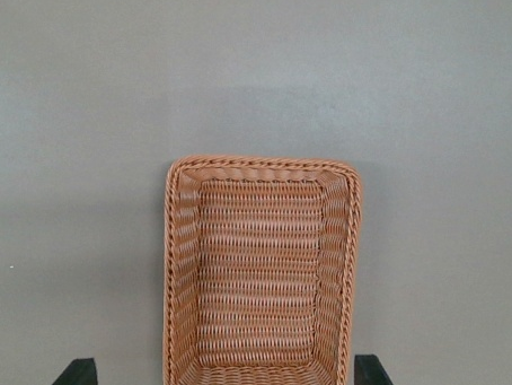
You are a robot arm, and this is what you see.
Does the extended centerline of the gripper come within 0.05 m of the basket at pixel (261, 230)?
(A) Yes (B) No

(A)

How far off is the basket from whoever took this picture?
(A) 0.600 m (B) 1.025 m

(A)

